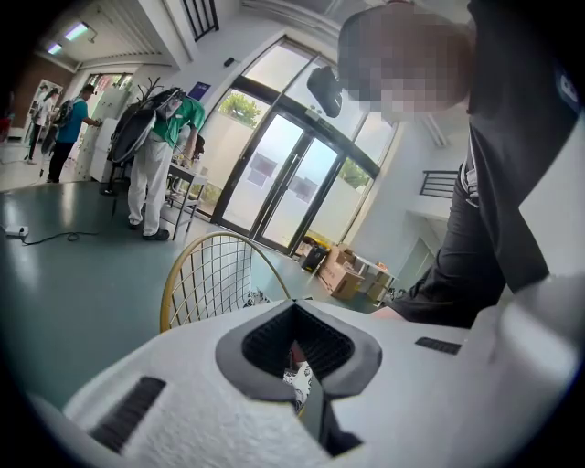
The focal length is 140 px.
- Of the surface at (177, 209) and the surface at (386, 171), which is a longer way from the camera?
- The surface at (386, 171).
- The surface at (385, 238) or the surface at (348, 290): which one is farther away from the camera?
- The surface at (385, 238).
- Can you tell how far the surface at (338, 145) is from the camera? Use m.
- Approx. 2.28 m.
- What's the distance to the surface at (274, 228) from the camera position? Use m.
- Approx. 2.51 m.
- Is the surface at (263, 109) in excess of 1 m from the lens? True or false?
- True.
